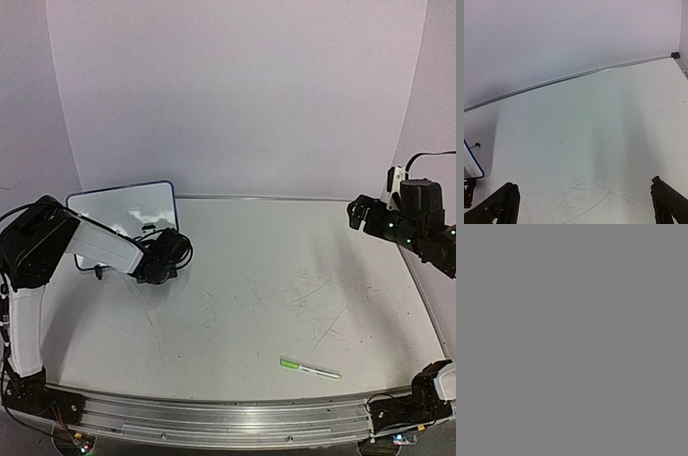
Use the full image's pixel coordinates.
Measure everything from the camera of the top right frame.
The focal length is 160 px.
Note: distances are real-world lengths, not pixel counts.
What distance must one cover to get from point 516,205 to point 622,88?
0.431m

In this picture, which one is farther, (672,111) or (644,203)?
(672,111)

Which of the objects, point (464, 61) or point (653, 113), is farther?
point (464, 61)

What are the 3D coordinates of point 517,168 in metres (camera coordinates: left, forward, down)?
(0.168, 0.418, 0.160)

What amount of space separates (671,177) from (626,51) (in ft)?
1.353

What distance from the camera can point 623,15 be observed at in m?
0.400

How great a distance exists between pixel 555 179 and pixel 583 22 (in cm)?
43.9

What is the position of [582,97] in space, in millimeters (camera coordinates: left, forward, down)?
(-19, 491, -44)

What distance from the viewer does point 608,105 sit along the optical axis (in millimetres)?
441

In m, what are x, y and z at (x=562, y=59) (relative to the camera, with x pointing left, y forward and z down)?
(0.047, 0.539, -0.184)

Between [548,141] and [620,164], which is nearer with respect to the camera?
[620,164]

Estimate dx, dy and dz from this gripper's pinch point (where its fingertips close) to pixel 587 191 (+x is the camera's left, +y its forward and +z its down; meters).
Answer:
(-0.017, 0.229, 0.124)

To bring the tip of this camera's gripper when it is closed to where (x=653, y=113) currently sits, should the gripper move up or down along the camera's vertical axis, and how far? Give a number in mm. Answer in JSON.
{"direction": "up", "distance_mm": 47}

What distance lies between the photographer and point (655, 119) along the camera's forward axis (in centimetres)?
36.5

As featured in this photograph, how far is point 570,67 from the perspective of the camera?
0.567 metres

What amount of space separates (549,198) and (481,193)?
251mm

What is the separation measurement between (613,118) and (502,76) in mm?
468

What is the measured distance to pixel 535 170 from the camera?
1.304 feet

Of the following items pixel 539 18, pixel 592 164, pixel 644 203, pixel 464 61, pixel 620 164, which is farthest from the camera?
pixel 464 61

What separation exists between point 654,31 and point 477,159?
29.46 inches

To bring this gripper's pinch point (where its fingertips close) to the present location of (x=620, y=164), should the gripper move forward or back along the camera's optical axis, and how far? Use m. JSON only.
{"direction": "forward", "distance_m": 0.242}

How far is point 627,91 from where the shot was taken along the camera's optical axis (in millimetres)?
447

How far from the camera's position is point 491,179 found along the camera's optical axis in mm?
424

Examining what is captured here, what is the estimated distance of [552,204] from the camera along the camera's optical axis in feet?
1.081

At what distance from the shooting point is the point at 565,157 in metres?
0.391

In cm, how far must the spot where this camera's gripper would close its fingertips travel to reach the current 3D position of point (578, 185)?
27.1

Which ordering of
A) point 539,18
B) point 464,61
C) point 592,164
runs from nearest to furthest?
point 592,164
point 539,18
point 464,61
